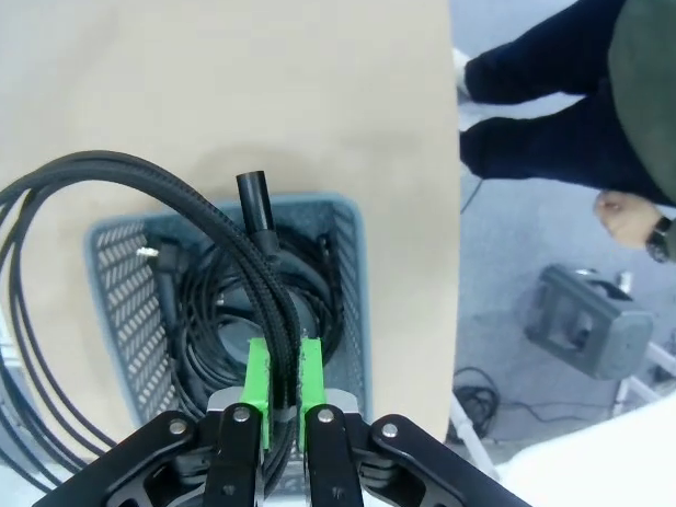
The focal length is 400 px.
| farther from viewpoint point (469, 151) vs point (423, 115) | point (469, 151) |
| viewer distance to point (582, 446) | 55.2 centimetres |
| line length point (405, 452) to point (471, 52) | 136.3 centimetres |
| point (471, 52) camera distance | 116.3 centimetres |
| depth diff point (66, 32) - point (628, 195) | -15.2 centimetres |
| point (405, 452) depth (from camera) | 8.6 centimetres |
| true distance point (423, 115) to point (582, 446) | 61.1 centimetres |
